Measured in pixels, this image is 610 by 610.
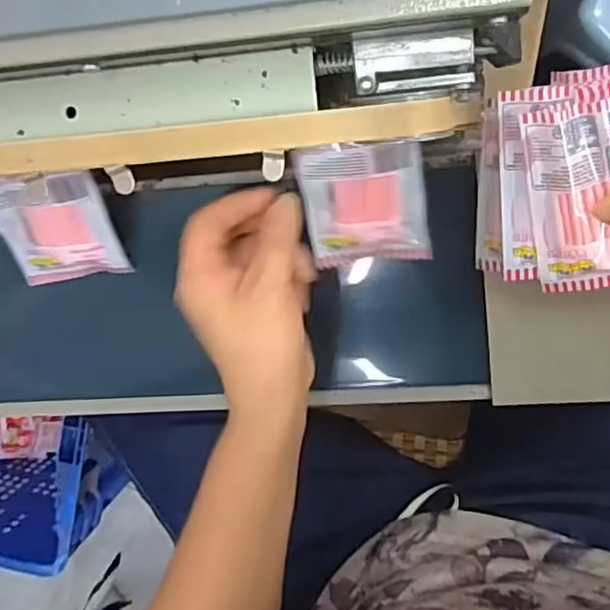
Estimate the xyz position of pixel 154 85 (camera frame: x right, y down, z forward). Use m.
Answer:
(-0.069, -0.103, 0.287)

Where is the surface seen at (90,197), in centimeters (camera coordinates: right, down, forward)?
(-12.2, -6.4, 37.0)

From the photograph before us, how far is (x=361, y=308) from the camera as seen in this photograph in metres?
0.40

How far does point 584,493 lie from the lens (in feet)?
1.50

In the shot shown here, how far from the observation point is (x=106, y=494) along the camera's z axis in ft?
3.26

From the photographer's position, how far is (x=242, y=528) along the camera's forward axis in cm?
33.4

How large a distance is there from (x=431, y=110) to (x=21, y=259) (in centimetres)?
27.5

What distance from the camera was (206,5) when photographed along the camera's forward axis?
0.24m

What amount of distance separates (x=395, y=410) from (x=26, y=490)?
69.4 cm

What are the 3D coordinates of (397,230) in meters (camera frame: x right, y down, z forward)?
(0.053, -0.043, 0.353)

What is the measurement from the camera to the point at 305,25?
0.779 ft

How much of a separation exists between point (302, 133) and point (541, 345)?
19.7cm

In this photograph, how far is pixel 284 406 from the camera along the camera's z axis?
0.33 m

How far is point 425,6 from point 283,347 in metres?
0.17

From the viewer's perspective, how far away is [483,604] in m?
0.33

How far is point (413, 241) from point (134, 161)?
0.15 meters

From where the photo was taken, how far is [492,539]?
39.9cm
